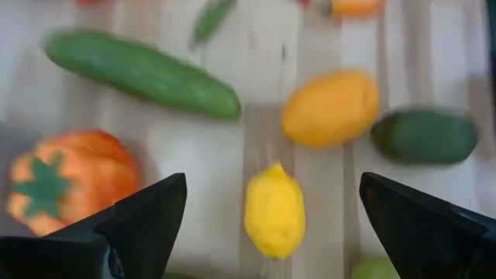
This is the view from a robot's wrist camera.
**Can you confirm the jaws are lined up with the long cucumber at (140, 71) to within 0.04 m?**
no

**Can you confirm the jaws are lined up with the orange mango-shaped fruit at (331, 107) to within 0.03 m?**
no

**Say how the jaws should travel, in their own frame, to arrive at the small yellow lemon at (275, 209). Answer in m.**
right: 0.006 m / down: 0.044 m / forward: 0.045 m

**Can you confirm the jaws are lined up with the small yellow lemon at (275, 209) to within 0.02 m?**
no

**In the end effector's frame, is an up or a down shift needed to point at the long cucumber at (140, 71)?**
up

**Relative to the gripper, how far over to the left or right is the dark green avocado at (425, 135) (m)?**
right: 0.121 m

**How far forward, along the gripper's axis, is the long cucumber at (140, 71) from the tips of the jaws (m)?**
0.106 m

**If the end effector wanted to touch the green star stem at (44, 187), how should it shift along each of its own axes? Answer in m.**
left: 0.144 m / down: 0.028 m / forward: 0.044 m

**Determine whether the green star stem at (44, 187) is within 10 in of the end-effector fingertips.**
yes

